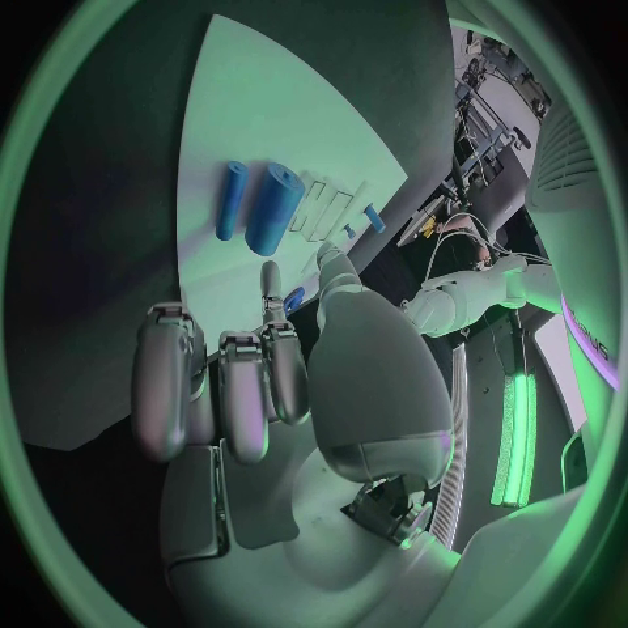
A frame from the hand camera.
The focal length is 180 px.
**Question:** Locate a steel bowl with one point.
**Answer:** not in this picture

